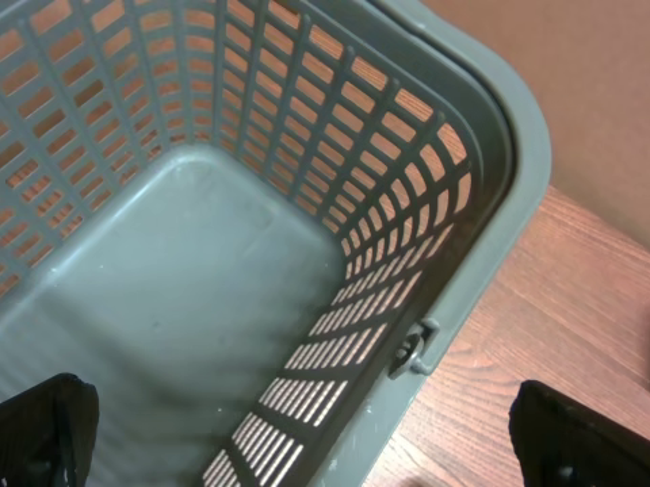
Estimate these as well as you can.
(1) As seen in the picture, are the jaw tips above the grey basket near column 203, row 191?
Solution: no
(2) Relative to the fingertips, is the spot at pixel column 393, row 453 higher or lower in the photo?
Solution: lower
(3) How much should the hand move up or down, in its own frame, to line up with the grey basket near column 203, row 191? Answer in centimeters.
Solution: down 8.2 centimeters
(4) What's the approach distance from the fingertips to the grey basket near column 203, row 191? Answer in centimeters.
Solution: 37.1 centimeters
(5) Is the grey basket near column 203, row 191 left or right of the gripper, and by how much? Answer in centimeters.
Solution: left 10.1 centimeters
